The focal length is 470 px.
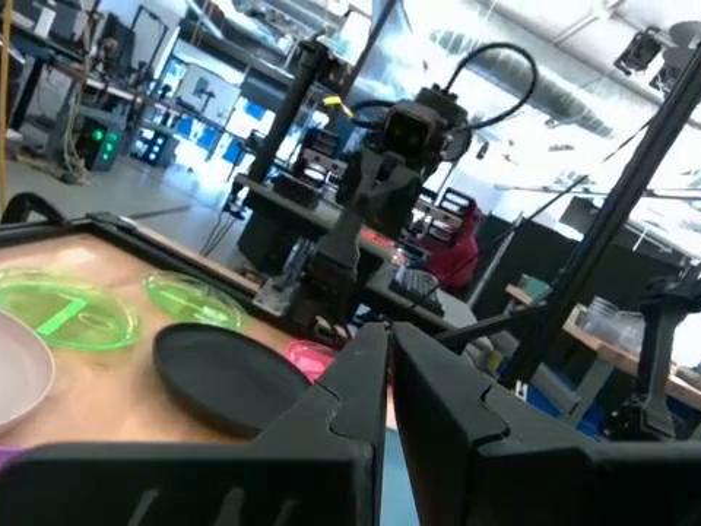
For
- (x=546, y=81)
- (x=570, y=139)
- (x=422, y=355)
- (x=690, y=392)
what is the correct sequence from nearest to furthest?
1. (x=422, y=355)
2. (x=690, y=392)
3. (x=546, y=81)
4. (x=570, y=139)

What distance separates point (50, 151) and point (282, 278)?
3480mm

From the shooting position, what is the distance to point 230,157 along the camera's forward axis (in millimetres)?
4722

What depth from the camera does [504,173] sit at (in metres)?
4.681

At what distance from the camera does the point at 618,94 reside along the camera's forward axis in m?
3.872

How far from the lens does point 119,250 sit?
72.9cm

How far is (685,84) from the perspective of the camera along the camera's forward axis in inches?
27.15

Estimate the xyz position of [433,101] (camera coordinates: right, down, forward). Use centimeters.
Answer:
(8.7, -17.1, 50.4)

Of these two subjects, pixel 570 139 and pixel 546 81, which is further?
pixel 570 139

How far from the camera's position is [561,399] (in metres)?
2.051

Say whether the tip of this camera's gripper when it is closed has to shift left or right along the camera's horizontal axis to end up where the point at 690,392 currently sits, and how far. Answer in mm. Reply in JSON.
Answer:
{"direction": "right", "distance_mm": 1250}

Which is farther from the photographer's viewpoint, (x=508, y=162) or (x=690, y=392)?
(x=508, y=162)

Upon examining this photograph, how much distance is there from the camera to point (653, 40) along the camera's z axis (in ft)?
10.411

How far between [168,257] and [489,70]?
3872 millimetres

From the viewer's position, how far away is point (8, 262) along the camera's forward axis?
1.728ft

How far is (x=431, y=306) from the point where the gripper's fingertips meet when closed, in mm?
1061

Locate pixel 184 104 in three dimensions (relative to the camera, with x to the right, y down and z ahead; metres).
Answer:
(-1.624, -1.549, 4.589)

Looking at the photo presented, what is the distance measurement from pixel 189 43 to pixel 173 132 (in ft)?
2.852

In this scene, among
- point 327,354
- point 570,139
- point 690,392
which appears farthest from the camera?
point 570,139

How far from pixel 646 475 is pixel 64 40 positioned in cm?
437.0

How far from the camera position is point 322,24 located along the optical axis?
4.621m

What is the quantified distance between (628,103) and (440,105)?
4.168m

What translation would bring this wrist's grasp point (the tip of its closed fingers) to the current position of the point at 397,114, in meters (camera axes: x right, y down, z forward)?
(0.038, -0.164, 0.352)

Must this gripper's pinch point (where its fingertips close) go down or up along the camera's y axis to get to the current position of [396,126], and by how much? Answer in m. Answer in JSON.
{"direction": "up", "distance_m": 0.154}

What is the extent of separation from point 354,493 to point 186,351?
1.764 feet

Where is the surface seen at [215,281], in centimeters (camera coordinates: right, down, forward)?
(-22.3, 3.0, 77.5)

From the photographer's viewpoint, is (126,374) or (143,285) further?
(143,285)
